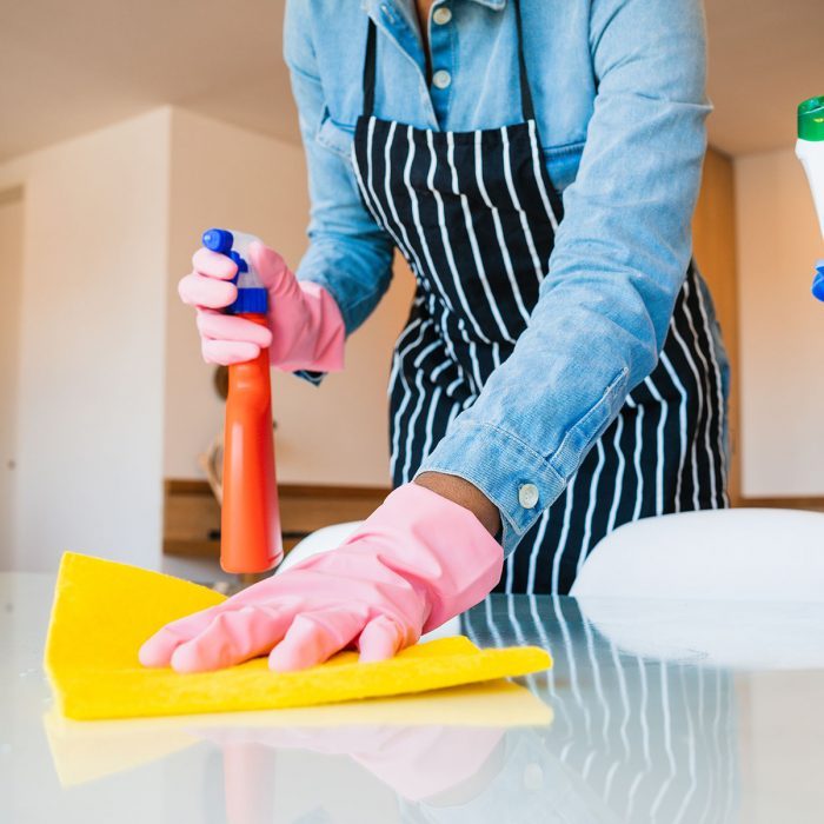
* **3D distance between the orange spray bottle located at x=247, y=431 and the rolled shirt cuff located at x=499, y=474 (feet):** 1
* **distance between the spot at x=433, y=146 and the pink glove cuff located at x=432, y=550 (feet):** 2
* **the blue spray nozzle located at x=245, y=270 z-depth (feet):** 5
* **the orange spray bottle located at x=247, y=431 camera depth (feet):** 5
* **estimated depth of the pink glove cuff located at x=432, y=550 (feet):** 4
